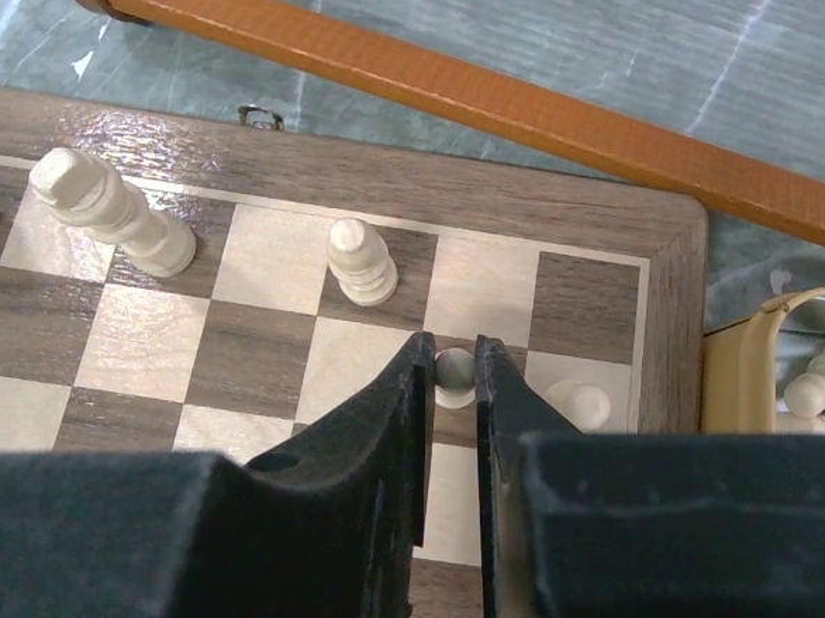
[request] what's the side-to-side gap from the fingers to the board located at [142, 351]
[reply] left 8.9 cm
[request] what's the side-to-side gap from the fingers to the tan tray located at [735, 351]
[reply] right 7.4 cm
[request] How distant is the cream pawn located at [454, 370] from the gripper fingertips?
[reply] approximately 0.5 cm
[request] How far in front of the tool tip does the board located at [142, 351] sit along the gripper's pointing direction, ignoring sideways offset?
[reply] approximately 1.1 cm
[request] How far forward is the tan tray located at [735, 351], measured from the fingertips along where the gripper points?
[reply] approximately 0.9 cm
